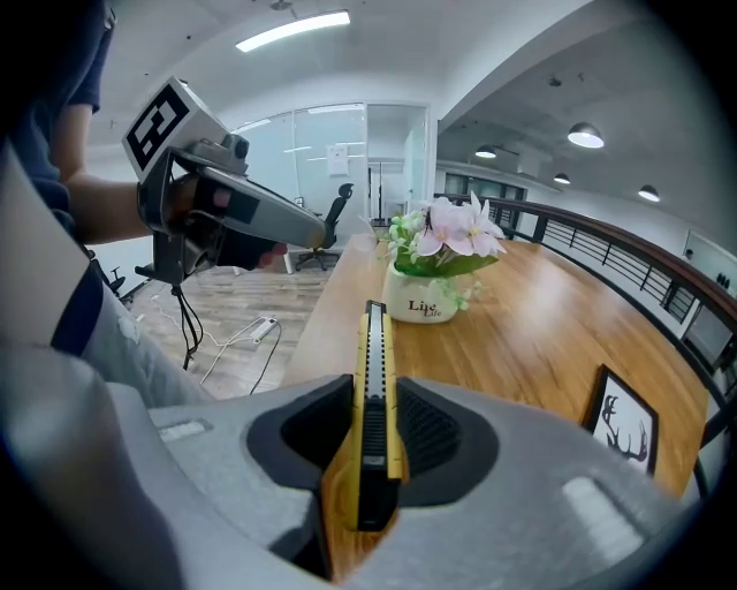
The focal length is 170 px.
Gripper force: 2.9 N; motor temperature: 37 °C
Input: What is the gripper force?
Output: 2.9 N
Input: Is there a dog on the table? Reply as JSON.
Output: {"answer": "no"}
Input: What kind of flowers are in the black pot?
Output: The pot is white, not black, and it holds pale pink flowers with green leaves.
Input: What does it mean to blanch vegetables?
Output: boil briefly, then chill in ice water
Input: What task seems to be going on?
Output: gripping a yellow and black utility knife
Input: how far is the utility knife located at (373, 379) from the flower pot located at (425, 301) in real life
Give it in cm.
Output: About 15.3 centimetres.
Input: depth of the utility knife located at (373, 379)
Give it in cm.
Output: About 11.3 centimetres.
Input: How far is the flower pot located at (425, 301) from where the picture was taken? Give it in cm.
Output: About 23.8 centimetres.
